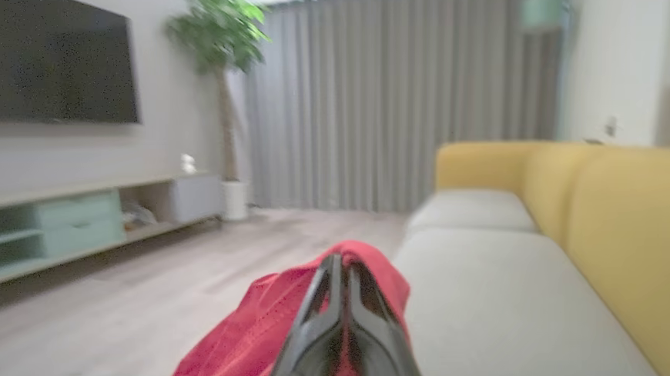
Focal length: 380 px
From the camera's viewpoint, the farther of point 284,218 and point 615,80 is point 284,218.
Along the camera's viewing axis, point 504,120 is 3.4 metres out.
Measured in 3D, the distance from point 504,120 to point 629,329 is 2.9 metres.
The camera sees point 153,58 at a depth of 3.1 metres.
